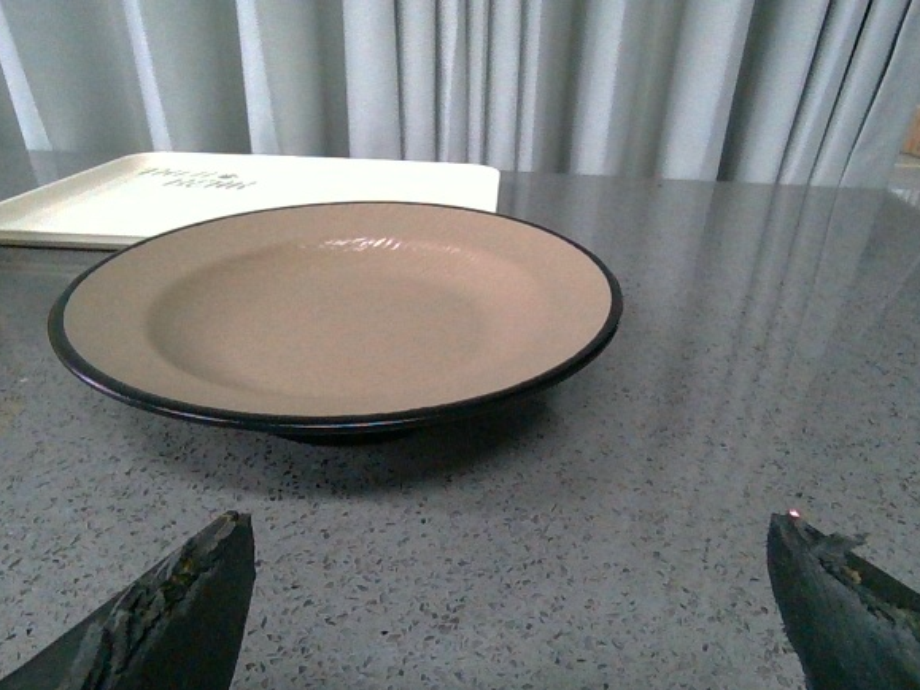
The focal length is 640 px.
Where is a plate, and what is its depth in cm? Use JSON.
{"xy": [312, 321], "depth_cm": 29.4}
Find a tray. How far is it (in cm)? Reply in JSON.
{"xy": [135, 197], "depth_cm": 56.8}
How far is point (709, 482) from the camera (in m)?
0.228
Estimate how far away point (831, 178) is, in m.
0.646
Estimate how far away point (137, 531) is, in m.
0.200
